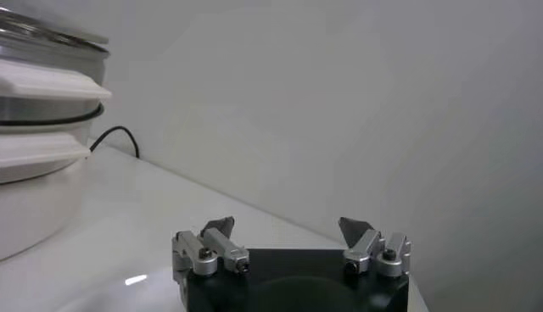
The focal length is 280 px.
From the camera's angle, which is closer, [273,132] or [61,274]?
[61,274]

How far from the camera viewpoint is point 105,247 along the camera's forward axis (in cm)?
33.9

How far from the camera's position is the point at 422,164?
0.479 meters

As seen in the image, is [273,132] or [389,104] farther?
[273,132]

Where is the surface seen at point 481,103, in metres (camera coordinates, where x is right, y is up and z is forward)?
(0.331, 0.085, 0.441)

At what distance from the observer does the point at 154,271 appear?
1.075 feet

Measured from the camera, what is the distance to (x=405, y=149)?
482mm

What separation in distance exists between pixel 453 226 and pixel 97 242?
0.555 m

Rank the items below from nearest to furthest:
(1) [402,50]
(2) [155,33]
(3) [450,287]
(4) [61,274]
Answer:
(4) [61,274], (1) [402,50], (3) [450,287], (2) [155,33]

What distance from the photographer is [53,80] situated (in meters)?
0.220

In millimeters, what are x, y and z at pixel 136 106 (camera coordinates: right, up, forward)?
(-304, 111, 606)

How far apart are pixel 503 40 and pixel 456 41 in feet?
0.206

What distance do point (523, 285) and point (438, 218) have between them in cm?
17.8

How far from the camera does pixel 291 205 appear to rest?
55.5 cm

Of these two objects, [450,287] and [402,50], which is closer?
[402,50]

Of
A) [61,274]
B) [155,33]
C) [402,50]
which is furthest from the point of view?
[155,33]

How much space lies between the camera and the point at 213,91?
0.559 metres

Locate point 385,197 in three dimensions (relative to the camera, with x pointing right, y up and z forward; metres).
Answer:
(0.202, -0.074, 0.505)

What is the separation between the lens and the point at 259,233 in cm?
48.4

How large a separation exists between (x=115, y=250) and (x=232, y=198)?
0.261 meters

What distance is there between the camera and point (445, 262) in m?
0.499

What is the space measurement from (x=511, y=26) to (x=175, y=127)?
60.8 cm

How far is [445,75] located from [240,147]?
0.381 meters
